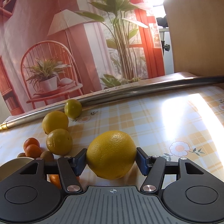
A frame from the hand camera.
Operator: How wide does the hand have to open to take the large yellow citrus at pixel x=112, y=154 (m)?
Robot: Around 0.050 m.
